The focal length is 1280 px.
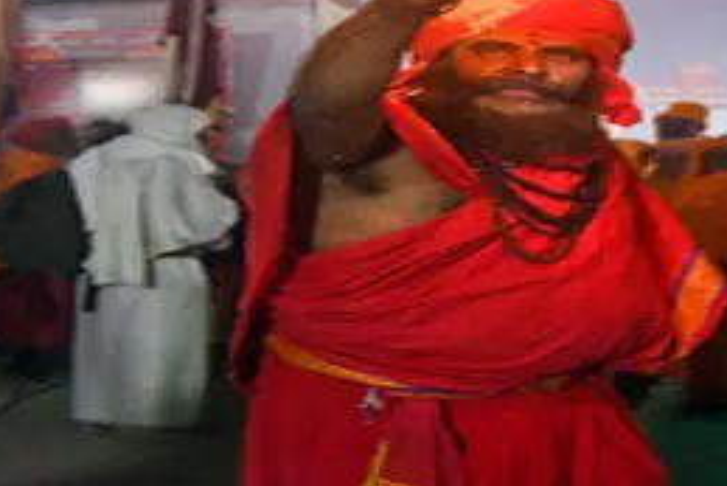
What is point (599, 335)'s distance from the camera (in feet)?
8.09

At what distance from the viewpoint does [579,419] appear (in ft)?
8.56

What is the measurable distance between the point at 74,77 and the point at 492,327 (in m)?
12.5

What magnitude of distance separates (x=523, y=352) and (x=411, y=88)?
1.84 feet

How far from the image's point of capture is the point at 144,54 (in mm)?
14206

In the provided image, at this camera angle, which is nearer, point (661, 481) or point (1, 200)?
point (661, 481)

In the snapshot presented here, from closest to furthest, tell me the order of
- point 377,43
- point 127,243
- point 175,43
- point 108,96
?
point 377,43 < point 127,243 < point 175,43 < point 108,96

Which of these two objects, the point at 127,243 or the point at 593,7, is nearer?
the point at 593,7

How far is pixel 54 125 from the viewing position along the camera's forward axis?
27.9 ft

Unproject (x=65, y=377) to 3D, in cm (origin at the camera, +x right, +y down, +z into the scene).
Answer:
(-195, 90, 875)

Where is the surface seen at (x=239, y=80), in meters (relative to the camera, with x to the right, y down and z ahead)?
(-1.29, -1.73, 14.06)

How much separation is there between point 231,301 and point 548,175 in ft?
20.6

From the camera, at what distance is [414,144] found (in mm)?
2442

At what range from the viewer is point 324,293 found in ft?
8.29

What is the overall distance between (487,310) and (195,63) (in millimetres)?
7703

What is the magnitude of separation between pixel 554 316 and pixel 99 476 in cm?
401

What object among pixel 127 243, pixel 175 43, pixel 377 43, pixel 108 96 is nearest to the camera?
pixel 377 43

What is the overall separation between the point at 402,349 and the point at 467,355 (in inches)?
4.9

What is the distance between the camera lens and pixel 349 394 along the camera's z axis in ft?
8.51

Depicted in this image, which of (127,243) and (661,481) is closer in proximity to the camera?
(661,481)

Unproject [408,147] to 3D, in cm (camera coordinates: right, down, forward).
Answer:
(9, -19, 254)

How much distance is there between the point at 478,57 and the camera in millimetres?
2532

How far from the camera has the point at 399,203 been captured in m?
2.55
